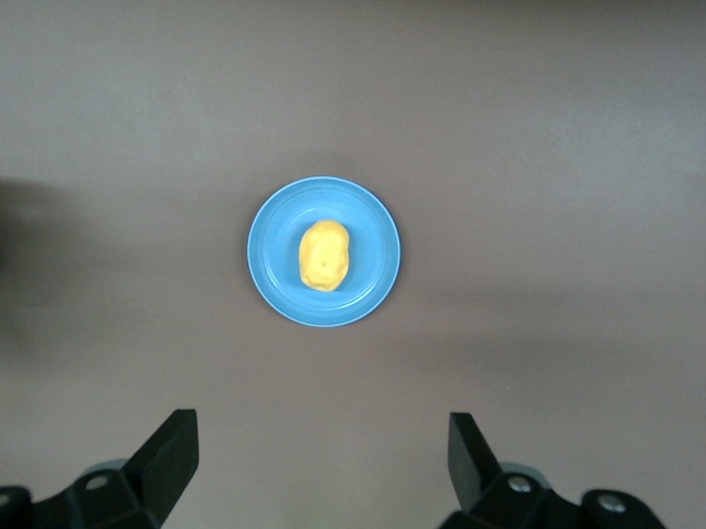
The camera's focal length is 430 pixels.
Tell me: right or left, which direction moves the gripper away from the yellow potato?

Right.

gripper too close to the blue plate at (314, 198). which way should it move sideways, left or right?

Right.

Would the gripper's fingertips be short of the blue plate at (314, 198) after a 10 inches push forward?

Yes.

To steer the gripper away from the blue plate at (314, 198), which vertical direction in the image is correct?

Down.

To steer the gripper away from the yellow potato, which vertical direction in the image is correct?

Down.

